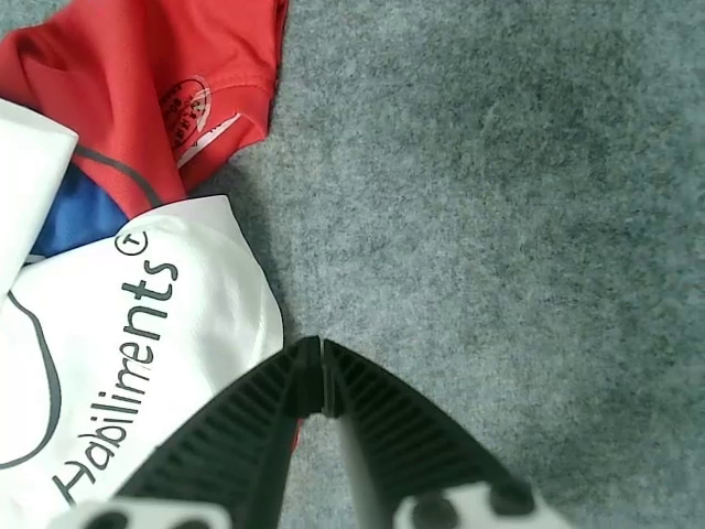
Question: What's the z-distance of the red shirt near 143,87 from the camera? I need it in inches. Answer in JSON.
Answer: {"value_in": 7.6}

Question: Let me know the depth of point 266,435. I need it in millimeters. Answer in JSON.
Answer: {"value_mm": 94}

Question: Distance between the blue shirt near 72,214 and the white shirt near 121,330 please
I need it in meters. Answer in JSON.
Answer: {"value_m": 0.047}

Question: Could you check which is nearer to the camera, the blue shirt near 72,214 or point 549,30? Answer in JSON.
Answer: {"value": "blue shirt near 72,214"}

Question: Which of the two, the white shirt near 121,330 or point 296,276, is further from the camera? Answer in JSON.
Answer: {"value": "point 296,276"}

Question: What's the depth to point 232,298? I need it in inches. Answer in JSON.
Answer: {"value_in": 8.1}

